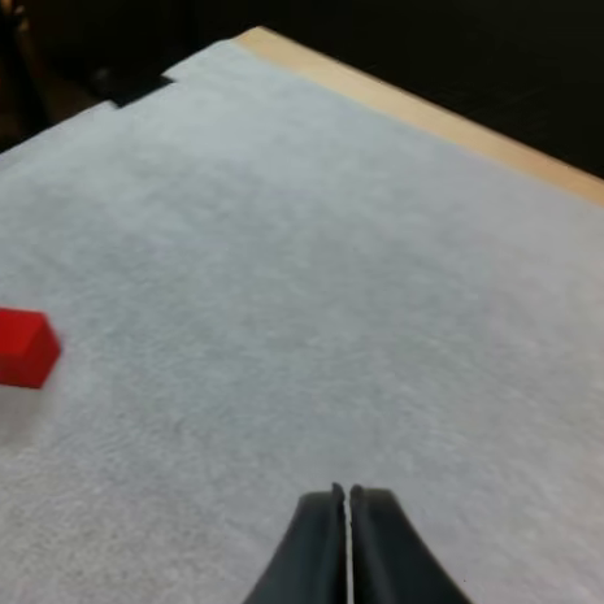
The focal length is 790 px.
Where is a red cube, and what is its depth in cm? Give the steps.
Location: (16, 346)
Edges: (10, 386), (19, 310)
Span in pixels = √((19 − 10)² + (386 − 310)²) = 77 px
Real span ≈ 5.3 cm
Distance from the camera = focal length × real span / span in pixels = 790 × 5.3 / 77 = 54.4 cm
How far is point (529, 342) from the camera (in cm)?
55.7
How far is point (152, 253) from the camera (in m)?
0.646
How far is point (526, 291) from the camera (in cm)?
59.2
